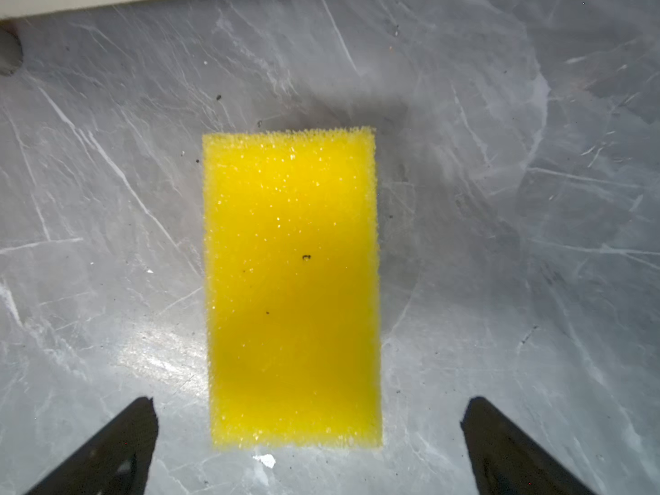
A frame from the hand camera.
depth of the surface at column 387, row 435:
189 mm
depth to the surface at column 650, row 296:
190 mm
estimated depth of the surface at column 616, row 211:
189 mm
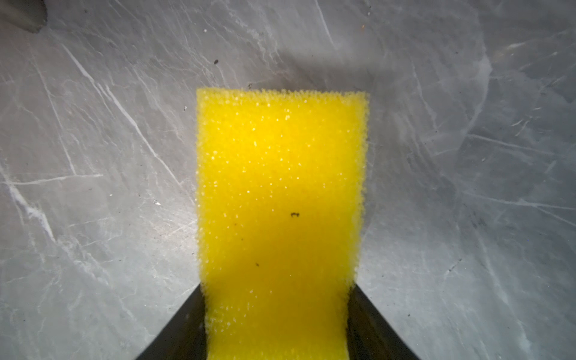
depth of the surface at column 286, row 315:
89 mm
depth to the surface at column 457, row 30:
142 mm
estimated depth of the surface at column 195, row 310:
76 mm
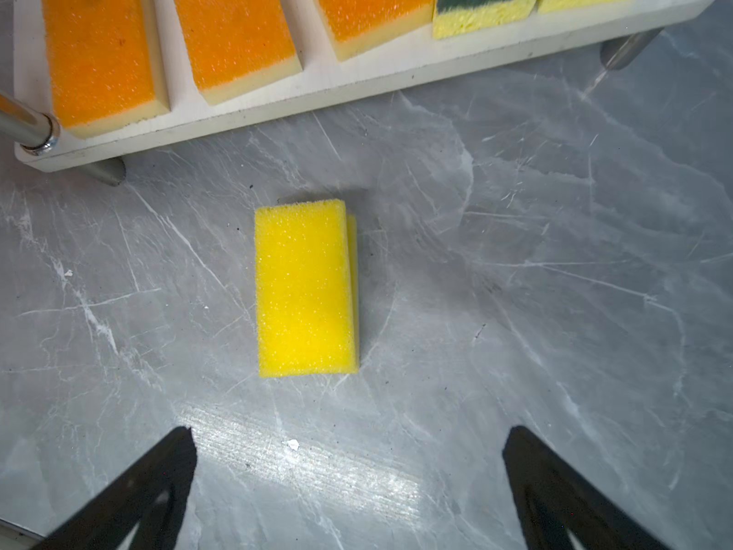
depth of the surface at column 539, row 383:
246 mm
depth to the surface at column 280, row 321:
214 mm
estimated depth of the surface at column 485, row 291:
256 mm
